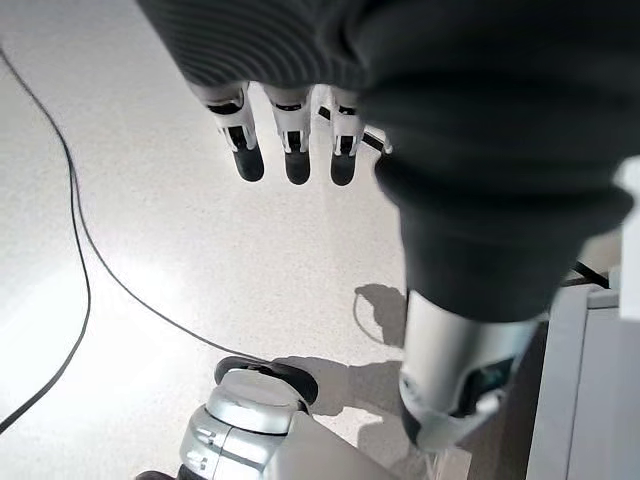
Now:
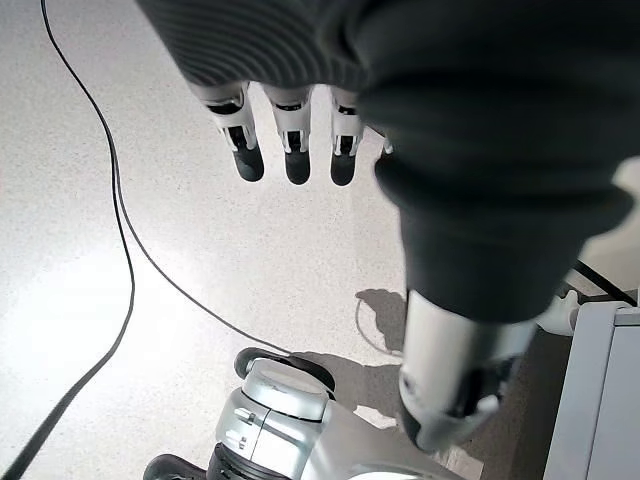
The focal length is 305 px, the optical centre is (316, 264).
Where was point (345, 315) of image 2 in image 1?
[326, 317]
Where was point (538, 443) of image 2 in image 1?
[524, 428]
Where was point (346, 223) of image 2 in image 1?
[321, 224]
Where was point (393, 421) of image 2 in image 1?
[379, 421]
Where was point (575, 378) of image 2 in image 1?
[554, 362]
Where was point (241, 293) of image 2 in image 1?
[217, 303]
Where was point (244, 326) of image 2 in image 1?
[220, 336]
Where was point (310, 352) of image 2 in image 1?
[292, 357]
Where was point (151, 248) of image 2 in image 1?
[116, 265]
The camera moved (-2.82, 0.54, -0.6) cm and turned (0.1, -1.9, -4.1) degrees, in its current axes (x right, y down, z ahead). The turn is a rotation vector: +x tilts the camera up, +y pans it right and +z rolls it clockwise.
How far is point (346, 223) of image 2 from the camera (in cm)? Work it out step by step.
Same point in image 1: (321, 224)
Lens distortion: small
Without the rotation = (321, 224) rotated by (-0.1, 1.9, 4.1) degrees = (334, 225)
Disparity in x = 334 - 346 = -12 px
Pixels from centre = 334 - 316 = 18 px
Depth = (focal length × move right - pixels from centre × move ahead) / disparity = (305 × (-2.82) - 18 × (-0.6)) / (-12) = (-860.1 - (-10.8)) / (-12) = -849.3 / (-12) = 70.8 cm
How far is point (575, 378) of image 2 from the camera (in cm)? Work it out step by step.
Same point in image 1: (554, 362)
Lens distortion: small
Without the rotation = (554, 362) rotated by (-0.1, 1.9, 4.1) degrees = (563, 383)
Disparity in x = 563 - 575 = -12 px
Pixels from centre = 563 - 316 = 247 px
Depth = (focal length × move right - pixels from centre × move ahead) / disparity = (305 × (-2.82) - 247 × (-0.6)) / (-12) = (-860.1 - (-148.2)) / (-12) = -711.9 / (-12) = 59.3 cm
